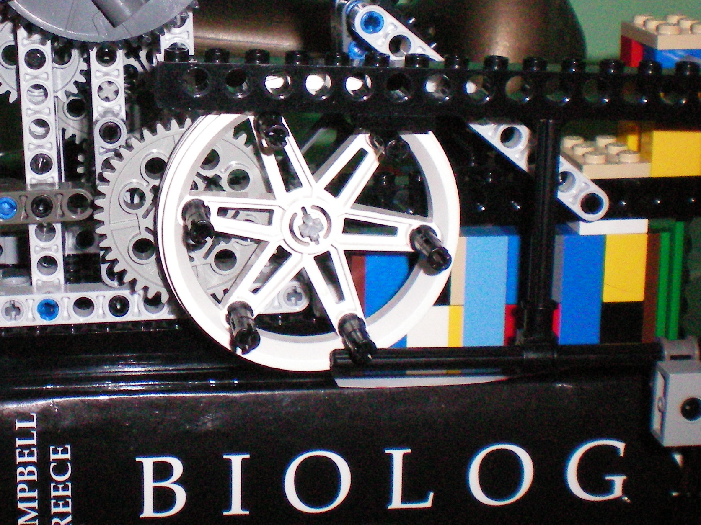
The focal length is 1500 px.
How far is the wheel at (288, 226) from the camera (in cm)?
31.6
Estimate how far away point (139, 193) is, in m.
0.32
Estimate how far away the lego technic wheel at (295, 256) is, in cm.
31.6
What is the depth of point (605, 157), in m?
0.35
